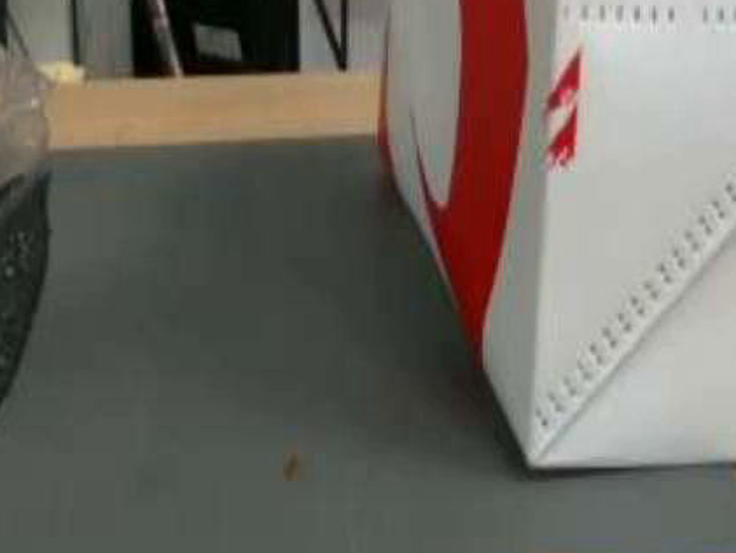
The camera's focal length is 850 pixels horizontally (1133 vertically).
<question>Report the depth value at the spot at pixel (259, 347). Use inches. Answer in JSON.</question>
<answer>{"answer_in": 12.4}</answer>
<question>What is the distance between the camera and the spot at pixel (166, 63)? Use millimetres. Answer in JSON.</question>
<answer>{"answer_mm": 2584}</answer>
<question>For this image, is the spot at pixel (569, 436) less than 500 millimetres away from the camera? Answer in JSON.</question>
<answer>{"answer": true}</answer>
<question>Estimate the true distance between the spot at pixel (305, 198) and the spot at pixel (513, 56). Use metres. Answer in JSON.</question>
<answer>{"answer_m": 0.238}</answer>
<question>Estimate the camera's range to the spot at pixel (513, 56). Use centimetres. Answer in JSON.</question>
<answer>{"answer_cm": 24.0}</answer>
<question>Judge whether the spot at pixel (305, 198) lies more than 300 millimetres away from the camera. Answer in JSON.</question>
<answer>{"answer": true}</answer>
